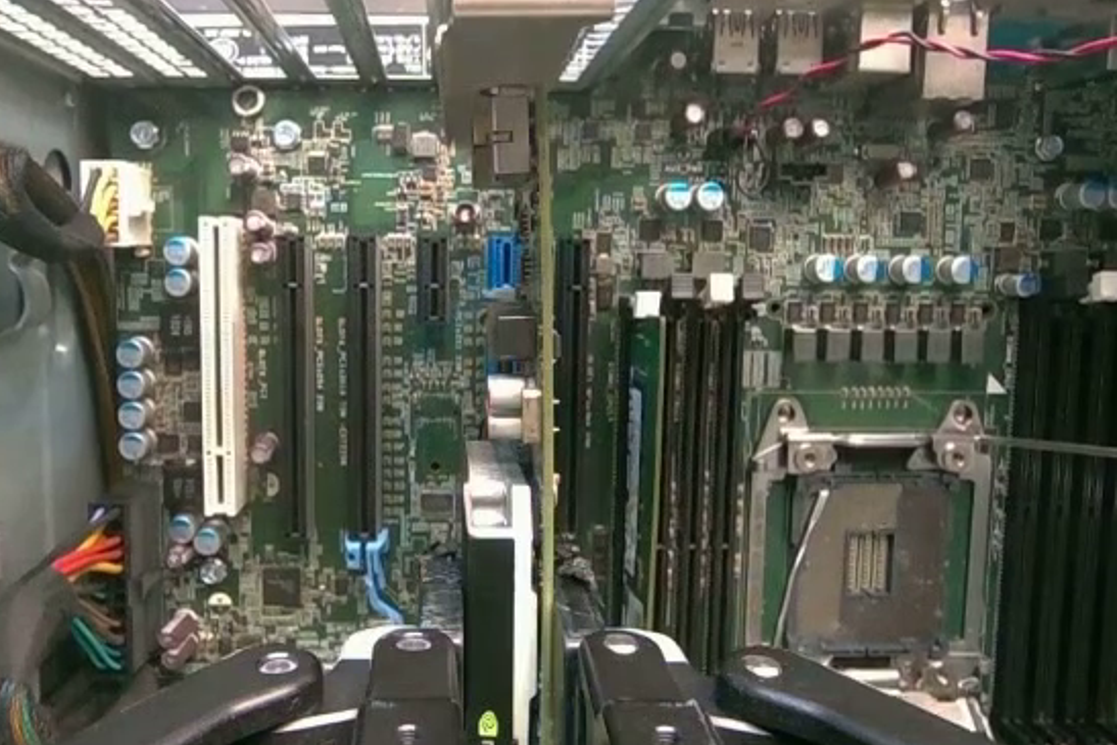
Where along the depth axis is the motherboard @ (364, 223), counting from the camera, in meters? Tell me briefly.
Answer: The motherboard @ (364, 223) sits 0.24m from the camera.
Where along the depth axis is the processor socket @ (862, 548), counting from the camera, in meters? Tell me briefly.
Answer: The processor socket @ (862, 548) sits 0.25m from the camera.
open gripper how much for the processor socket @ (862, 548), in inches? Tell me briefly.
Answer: Side to side, the width of the processor socket @ (862, 548) is about 3in.
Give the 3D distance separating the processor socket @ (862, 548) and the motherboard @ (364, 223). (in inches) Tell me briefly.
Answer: The direct distance between the processor socket @ (862, 548) and the motherboard @ (364, 223) works out to 7in.
